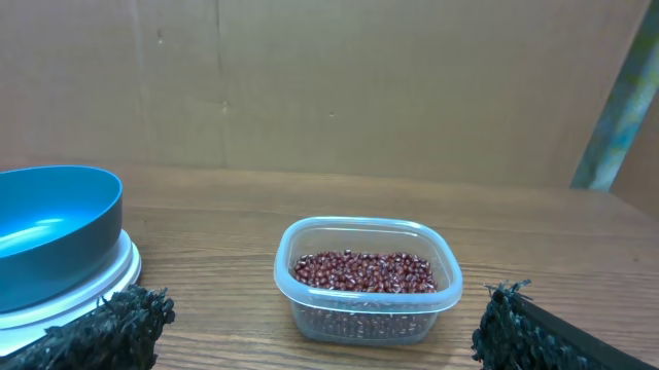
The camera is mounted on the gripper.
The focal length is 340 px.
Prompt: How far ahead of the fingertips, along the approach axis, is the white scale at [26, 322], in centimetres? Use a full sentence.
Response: Moving straight along its axis, the tool tip reaches the level of the white scale at [26, 322] after 12.0 cm.

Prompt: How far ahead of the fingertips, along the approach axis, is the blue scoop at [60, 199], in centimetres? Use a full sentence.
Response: Moving straight along its axis, the tool tip reaches the level of the blue scoop at [60, 199] after 24.7 cm.

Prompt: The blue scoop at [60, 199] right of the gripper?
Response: No

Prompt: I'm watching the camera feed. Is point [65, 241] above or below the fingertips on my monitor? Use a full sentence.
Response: In the 2D image, point [65, 241] is above the fingertips.

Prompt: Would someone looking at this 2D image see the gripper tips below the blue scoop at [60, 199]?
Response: Yes.

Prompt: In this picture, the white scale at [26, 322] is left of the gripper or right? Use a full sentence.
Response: Compared with the jaws, the white scale at [26, 322] is off to the left.

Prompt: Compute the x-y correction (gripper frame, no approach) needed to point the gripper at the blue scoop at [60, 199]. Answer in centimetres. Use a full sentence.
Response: To center the blue scoop at [60, 199] on the tool axis, the gripper moves 29.2 cm left and 9.5 cm down.

